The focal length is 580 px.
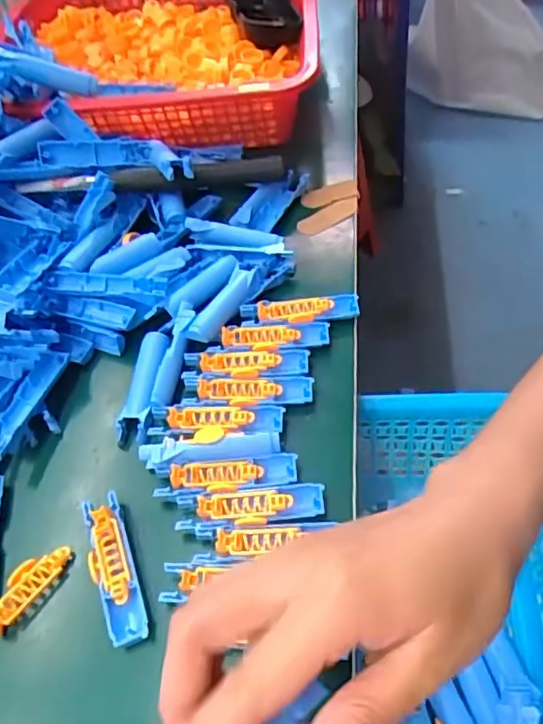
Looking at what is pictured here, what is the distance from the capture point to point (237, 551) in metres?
0.290

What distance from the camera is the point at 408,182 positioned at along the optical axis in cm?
162.3

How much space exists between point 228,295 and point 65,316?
10.6cm

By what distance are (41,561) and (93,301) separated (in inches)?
6.52

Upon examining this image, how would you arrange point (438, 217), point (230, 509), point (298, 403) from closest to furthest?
point (230, 509) < point (298, 403) < point (438, 217)

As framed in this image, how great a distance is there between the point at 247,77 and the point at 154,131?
0.087 meters

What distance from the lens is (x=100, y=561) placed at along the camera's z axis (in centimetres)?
29.7

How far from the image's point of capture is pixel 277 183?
460mm

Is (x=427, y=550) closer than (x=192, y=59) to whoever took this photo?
Yes

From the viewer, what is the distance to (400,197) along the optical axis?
1.624m

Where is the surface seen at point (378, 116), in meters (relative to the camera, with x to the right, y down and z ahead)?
(0.252, -0.571, 1.343)

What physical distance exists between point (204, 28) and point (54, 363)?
34.5 centimetres

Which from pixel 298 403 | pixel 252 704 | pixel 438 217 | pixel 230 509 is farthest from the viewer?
pixel 438 217

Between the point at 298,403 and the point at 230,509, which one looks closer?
the point at 230,509

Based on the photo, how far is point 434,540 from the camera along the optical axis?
0.191 meters

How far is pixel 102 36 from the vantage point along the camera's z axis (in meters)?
0.542

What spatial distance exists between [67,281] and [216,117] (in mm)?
187

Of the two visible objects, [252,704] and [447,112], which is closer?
[252,704]

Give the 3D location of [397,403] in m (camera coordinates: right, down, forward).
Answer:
(0.083, 0.028, 0.374)

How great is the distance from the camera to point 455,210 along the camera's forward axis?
5.578 ft

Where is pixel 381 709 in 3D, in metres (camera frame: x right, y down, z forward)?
(0.032, 0.101, 0.165)

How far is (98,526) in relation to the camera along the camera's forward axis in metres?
0.306

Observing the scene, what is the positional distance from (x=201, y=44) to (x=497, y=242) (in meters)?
1.421
